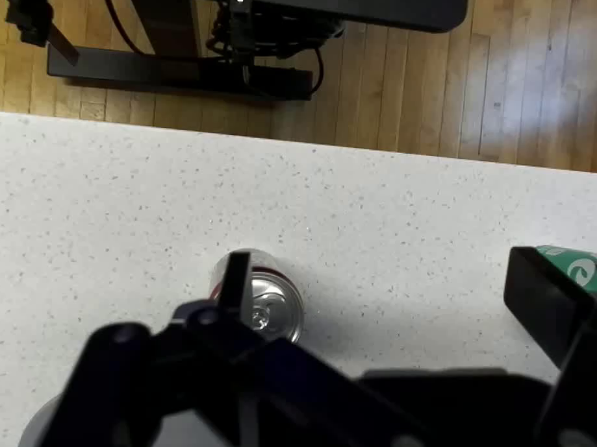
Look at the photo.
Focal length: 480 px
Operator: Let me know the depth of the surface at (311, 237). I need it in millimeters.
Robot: 375 millimeters.
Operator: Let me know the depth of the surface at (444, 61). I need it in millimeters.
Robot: 1439 millimeters.
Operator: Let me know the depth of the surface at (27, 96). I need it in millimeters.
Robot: 1194 millimeters.
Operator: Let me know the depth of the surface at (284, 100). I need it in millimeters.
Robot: 1293 millimeters.
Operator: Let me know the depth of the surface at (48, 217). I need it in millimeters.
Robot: 338 millimeters.
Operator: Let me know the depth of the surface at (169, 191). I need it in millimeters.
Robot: 353 millimeters.
